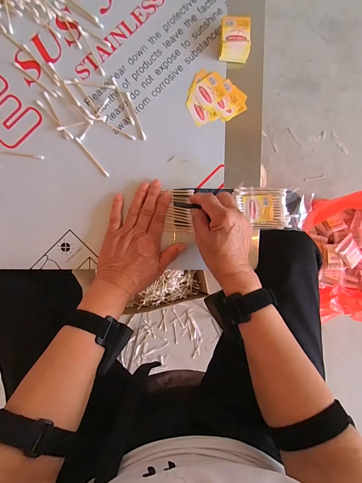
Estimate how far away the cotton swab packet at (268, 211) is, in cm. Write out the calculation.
Edge pixels: (232, 195), (312, 197)
Physical size ≈ 12.0 cm
Size in pixels = √((312 − 232)² + (197 − 195)²) = 80 px
Focal length ≈ 260 px
Distance from the camera = focal length × physical size ÷ size in pixels = 260 × 12.0 ÷ 80 = 39.0 cm
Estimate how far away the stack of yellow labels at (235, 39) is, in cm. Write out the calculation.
Edge pixels: (237, 16), (234, 63)
Physical size ≈ 6.8 cm
Size in pixels = √((237 − 234)² + (63 − 16)²) = 47 px
Distance from the camera = focal length × physical size ÷ size in pixels = 260 × 6.8 ÷ 47 = 37.6 cm
